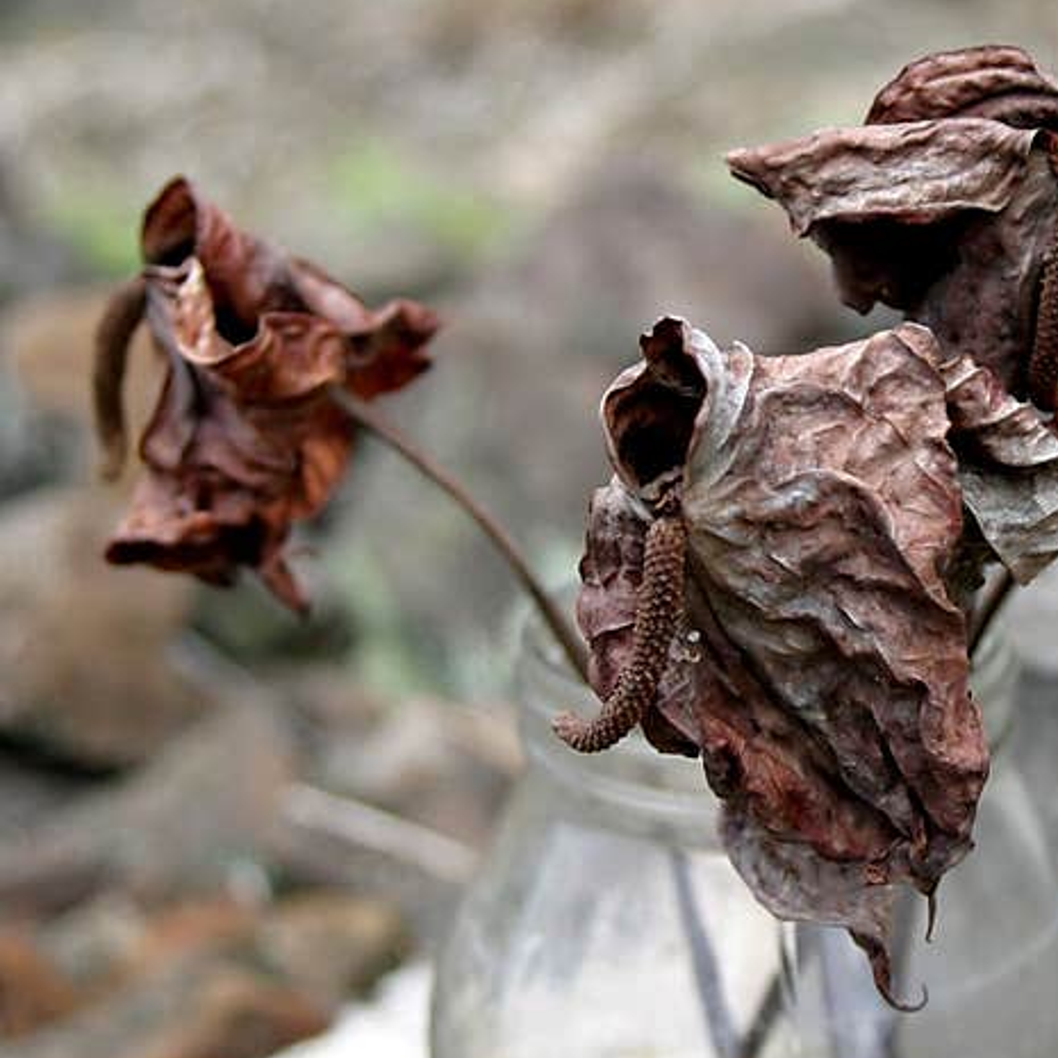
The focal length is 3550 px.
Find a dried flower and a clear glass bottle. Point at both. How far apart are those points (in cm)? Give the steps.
Dried flower: at (822, 594), depth ≈ 43.7 cm
Clear glass bottle: at (731, 974), depth ≈ 54.9 cm
Gap across the image ≈ 6.5 cm
Depth gap = 54.9 - 43.7 = 11.2 cm
Distance = sqrt(gap across the image^2 + depth gap^2) = sqrt(6.5^2 + 11.2^2) = 12.9 cm
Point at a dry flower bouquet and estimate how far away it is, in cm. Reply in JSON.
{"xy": [915, 440], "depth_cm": 43.7}
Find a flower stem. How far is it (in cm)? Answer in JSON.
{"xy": [585, 674], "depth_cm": 52.5}
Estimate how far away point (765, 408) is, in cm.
43.7
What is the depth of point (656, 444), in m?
0.447
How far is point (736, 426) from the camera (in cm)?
43.5
